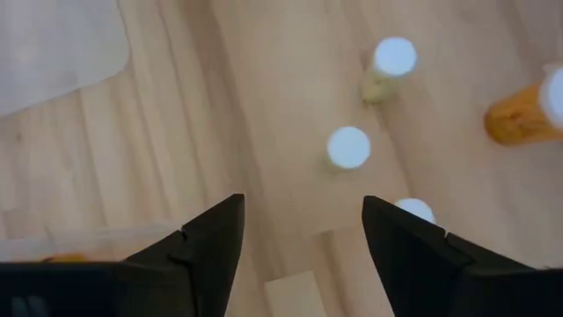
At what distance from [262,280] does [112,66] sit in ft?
0.793

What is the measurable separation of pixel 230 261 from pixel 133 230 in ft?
0.668

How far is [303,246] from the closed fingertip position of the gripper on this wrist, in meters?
0.148

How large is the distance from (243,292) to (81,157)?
192mm

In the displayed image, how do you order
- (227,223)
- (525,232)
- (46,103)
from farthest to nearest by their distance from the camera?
1. (46,103)
2. (525,232)
3. (227,223)

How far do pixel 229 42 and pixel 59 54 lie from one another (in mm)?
168

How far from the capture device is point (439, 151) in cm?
24.9

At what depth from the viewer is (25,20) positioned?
28.0 cm

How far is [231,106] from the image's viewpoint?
25.6cm

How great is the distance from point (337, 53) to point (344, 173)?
0.351 feet

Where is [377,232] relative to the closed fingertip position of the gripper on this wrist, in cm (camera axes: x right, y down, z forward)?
(2.1, 0.4, -1.6)

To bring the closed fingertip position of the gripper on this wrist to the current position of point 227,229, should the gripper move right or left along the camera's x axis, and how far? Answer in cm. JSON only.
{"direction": "left", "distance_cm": 2.6}

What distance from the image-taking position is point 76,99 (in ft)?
0.876

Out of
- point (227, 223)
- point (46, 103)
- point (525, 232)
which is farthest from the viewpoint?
point (46, 103)

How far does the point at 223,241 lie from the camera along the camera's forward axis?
3.11 inches

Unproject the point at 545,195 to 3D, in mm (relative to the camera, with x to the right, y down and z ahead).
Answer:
(226, 30, 242)

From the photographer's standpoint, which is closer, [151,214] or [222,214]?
[222,214]

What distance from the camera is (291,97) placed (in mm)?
253

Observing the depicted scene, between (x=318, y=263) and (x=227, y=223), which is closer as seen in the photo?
(x=227, y=223)

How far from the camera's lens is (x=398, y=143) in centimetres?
24.4

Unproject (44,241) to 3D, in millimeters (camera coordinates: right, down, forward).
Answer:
(-215, 72, 254)

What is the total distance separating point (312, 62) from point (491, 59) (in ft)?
0.511

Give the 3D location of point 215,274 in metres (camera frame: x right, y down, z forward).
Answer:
(-0.017, 0.029, 0.074)

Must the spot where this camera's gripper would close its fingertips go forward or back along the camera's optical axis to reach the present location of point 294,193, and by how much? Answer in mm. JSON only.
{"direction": "forward", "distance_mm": 142}

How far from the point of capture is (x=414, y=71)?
0.819ft

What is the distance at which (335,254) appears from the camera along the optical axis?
24.4 cm
